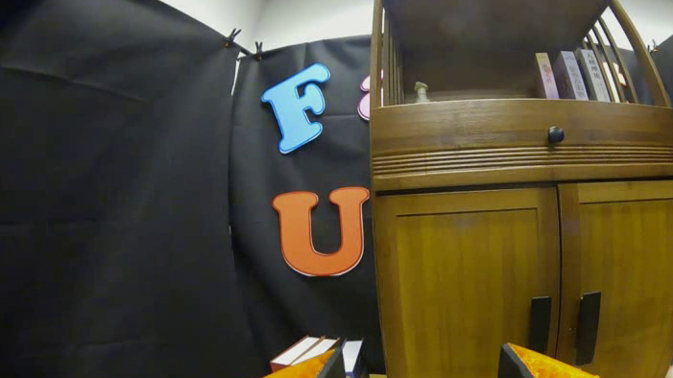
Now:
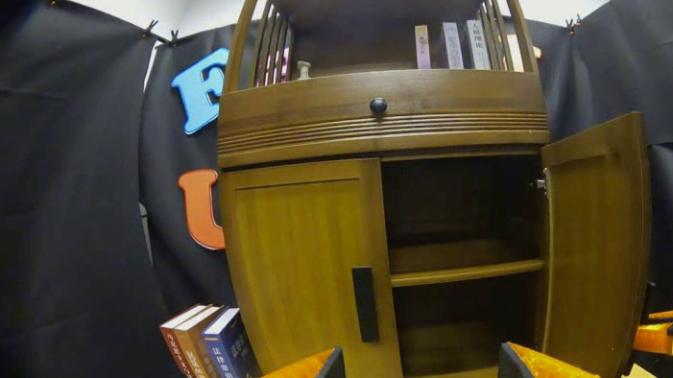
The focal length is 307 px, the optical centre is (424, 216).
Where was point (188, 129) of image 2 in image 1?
[284, 147]
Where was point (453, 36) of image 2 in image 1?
[573, 66]
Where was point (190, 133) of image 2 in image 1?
[286, 152]
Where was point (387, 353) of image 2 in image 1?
out of view
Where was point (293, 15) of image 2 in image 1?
[404, 33]
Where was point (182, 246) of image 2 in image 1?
[274, 271]
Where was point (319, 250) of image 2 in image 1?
[491, 283]
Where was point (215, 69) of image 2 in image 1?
[312, 86]
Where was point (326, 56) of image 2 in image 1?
[438, 78]
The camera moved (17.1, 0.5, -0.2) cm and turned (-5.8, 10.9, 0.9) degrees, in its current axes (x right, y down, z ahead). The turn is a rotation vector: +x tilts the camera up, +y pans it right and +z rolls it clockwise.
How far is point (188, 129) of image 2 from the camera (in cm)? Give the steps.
Match in image 1: (284, 147)
Lens distortion: too large to triangulate
Depth ≈ 76.2 cm
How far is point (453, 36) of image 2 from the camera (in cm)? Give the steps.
Match in image 1: (573, 66)
Lens distortion: too large to triangulate
Depth ≈ 61.0 cm
